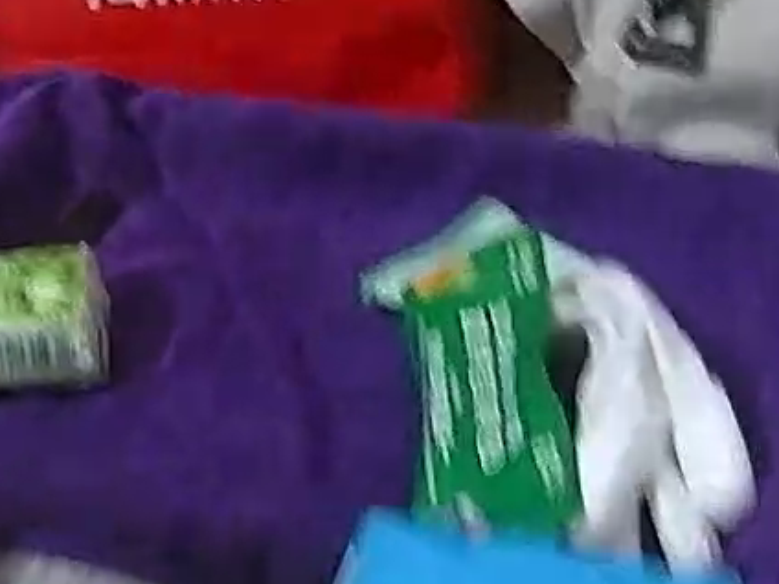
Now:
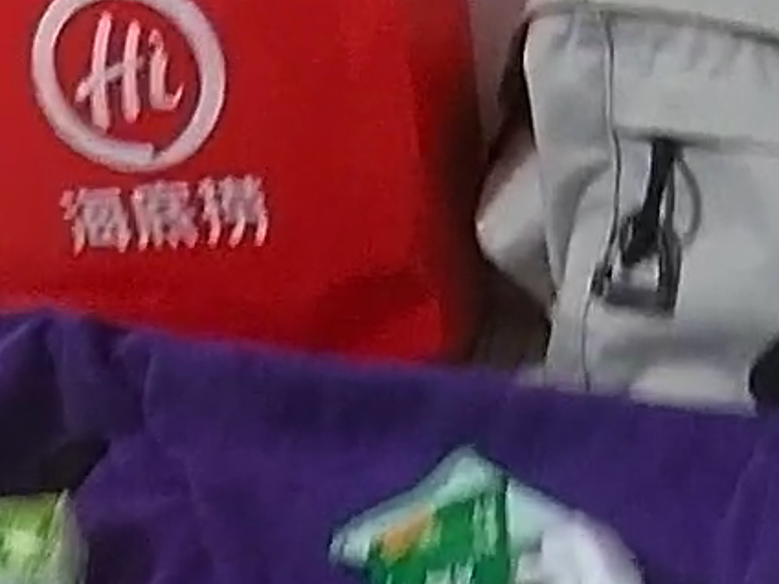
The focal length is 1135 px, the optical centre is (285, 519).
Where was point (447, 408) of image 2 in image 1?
[476, 157]
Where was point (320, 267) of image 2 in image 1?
[342, 19]
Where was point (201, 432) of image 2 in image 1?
[220, 186]
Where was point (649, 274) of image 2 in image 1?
[679, 33]
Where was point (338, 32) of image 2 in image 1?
out of view
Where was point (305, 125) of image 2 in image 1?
out of view
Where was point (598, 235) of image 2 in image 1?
out of view
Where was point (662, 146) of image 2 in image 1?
out of view
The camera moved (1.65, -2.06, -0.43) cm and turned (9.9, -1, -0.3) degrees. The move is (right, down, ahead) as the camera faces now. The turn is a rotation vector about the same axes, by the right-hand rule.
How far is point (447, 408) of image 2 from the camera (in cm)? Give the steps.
Same point in image 1: (476, 157)
Lens distortion: too large to triangulate
Estimated depth ≈ 42.7 cm
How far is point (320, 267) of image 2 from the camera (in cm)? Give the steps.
Same point in image 1: (342, 19)
Lens distortion: too large to triangulate
Estimated depth ≈ 45.7 cm
